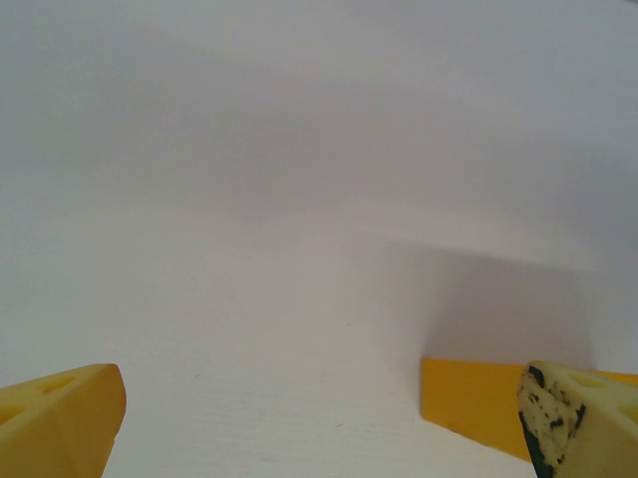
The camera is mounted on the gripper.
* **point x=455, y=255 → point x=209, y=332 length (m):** 0.187
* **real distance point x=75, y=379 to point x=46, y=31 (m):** 0.279
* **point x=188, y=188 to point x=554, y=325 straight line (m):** 0.296
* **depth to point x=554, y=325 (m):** 0.306
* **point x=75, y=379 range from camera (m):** 0.080
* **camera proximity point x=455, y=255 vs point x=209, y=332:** point x=209, y=332
